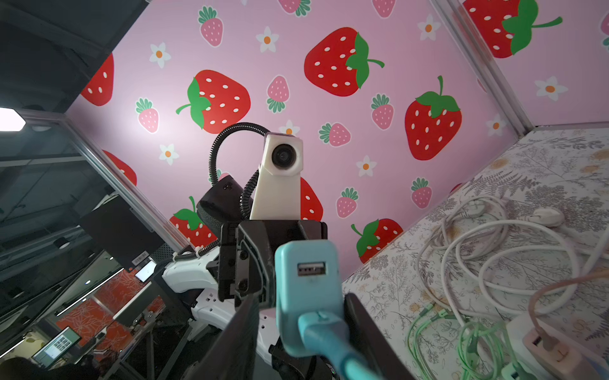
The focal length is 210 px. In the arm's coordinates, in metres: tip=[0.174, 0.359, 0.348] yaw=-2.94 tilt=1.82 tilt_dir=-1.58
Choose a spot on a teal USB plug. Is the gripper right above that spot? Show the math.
Teal USB plug: at (324, 332)
Going straight down, the gripper lands: below the image
Offset right in the image ≈ 0.010 m
Offset up in the image ≈ -0.017 m (as if seen from straight overhead; perspective puts the point's pixel above the landing spot)
Image right, in the arm's axes = (cos(yaw), sin(yaw)) = (cos(-2.94), sin(-2.94)) = (-0.980, -0.200)
Image up, in the arm's axes = (-sin(yaw), cos(yaw)) = (0.200, -0.980)
Move = offset right × image right + offset up × image up = 0.010 × (-0.980, -0.200) + (-0.017) × (0.200, -0.980) = (-0.013, 0.015) m
Goal = tip + move = (0.174, 0.359) + (-0.013, 0.015) = (0.161, 0.374) m
Length of the move = √((-0.013)² + 0.015²) = 0.01985 m
Lined up (within 0.02 m)? 0.01985 < 0.02, so yes
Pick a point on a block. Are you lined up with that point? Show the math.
Block: at (306, 283)
Going straight down, the gripper lands: below the image
Offset right in the image ≈ 0.013 m
Offset up in the image ≈ -0.008 m (as if seen from straight overhead; perspective puts the point's pixel above the landing spot)
Image right, in the arm's axes = (cos(yaw), sin(yaw)) = (cos(-2.94), sin(-2.94)) = (-0.980, -0.200)
Image up, in the arm's axes = (-sin(yaw), cos(yaw)) = (0.200, -0.980)
Move = offset right × image right + offset up × image up = 0.013 × (-0.980, -0.200) + (-0.008) × (0.200, -0.980) = (-0.014, 0.005) m
Goal = tip + move = (0.174, 0.359) + (-0.014, 0.005) = (0.160, 0.364) m
Length of the move = √((-0.014)² + 0.005²) = 0.015 m
Lined up (within 0.02 m)? 0.015 < 0.02, so yes
